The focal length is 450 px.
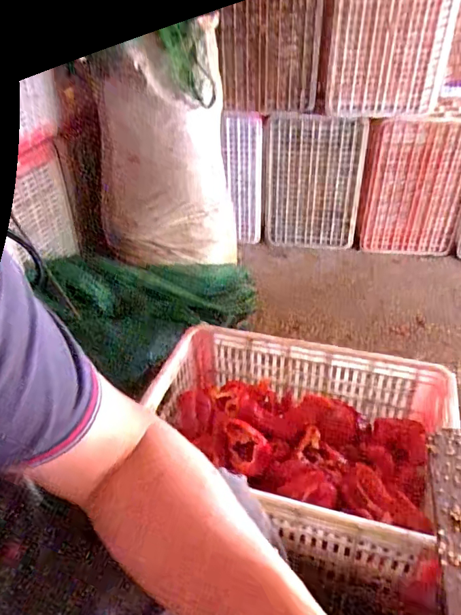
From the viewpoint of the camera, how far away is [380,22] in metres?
1.022

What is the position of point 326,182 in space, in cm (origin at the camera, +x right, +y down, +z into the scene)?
(33.8, -43.8, 158.3)

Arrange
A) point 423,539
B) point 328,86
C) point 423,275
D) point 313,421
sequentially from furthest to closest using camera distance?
1. point 423,275
2. point 328,86
3. point 313,421
4. point 423,539

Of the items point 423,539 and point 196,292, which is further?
point 196,292

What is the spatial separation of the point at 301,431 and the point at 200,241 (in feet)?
2.363

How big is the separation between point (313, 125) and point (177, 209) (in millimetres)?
518

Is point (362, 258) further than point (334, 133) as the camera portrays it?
Yes

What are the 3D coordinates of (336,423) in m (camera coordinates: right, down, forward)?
(0.207, 0.225, 0.875)

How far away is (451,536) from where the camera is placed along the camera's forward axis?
0.514 meters

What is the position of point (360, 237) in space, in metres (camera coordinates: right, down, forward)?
(0.490, -0.265, 1.696)

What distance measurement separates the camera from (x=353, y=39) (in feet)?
3.920

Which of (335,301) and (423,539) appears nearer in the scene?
(423,539)

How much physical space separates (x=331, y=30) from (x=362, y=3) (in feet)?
0.793

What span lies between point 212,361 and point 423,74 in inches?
37.39

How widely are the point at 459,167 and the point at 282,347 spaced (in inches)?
41.87

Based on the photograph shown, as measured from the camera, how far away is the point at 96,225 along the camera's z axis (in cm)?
141.2

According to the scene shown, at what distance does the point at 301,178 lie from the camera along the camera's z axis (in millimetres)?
1584

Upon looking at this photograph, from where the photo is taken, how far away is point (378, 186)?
5.132ft

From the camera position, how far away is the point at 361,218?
1666 millimetres

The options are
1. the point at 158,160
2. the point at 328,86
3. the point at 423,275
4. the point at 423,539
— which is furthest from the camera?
the point at 423,275

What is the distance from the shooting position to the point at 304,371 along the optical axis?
929 millimetres

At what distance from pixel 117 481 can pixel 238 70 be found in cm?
133.1

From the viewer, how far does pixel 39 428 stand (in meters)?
0.298
